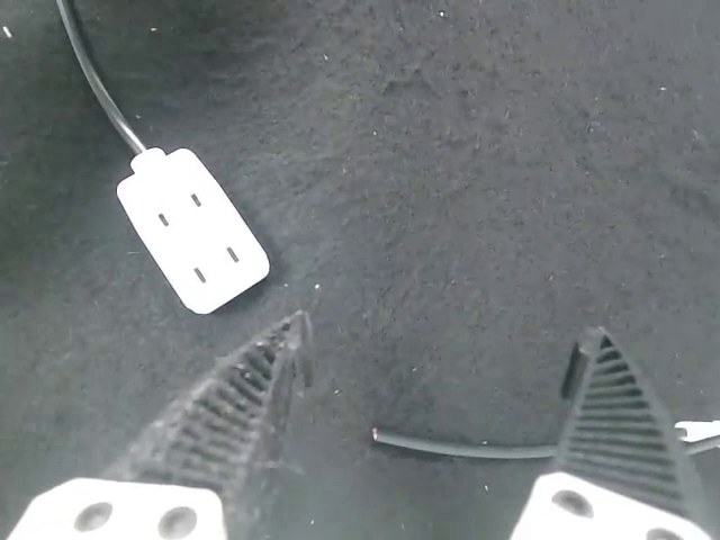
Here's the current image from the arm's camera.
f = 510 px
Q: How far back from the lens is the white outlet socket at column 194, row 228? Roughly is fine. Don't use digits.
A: seven inches
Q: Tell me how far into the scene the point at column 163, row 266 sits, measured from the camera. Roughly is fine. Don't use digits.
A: seven inches
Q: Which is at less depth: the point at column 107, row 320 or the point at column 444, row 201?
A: the point at column 107, row 320
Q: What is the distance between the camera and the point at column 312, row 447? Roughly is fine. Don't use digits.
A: seven inches
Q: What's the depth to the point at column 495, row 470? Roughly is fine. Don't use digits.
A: eight inches
